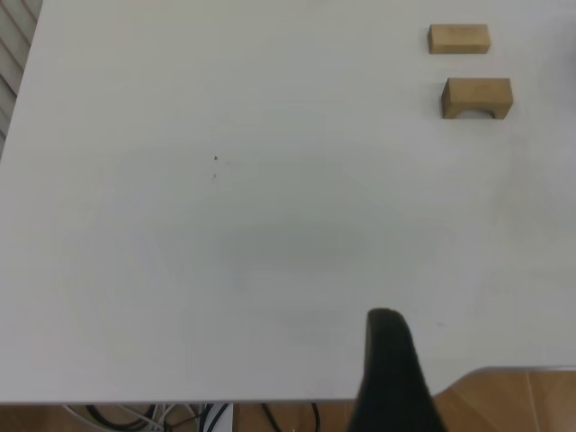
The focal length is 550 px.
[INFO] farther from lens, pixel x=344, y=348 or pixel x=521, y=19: Pixel x=521, y=19.
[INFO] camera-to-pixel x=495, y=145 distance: 55.2cm.
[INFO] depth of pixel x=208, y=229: 52.0cm.
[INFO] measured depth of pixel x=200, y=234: 51.9cm.
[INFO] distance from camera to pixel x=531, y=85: 58.2cm.
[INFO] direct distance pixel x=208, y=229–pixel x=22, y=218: 17.8cm.
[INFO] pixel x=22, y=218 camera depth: 53.1cm.
